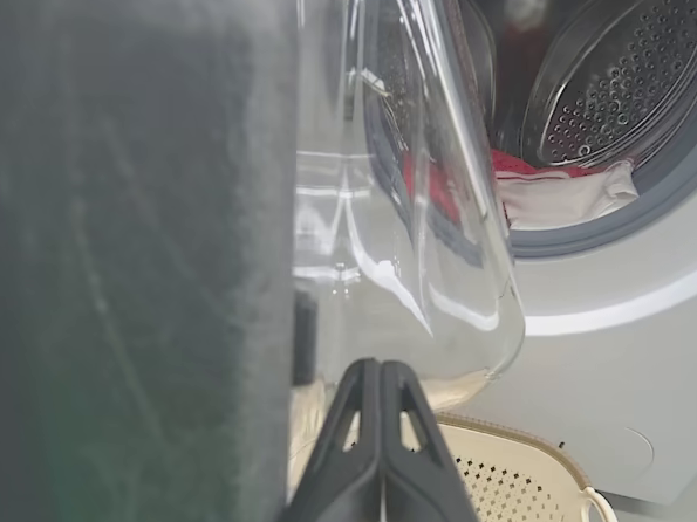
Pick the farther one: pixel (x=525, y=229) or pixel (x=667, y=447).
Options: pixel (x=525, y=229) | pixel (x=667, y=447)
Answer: pixel (x=667, y=447)
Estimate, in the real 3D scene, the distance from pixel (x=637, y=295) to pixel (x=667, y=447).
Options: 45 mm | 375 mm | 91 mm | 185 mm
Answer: 185 mm
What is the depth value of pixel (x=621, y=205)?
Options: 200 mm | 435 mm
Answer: 435 mm
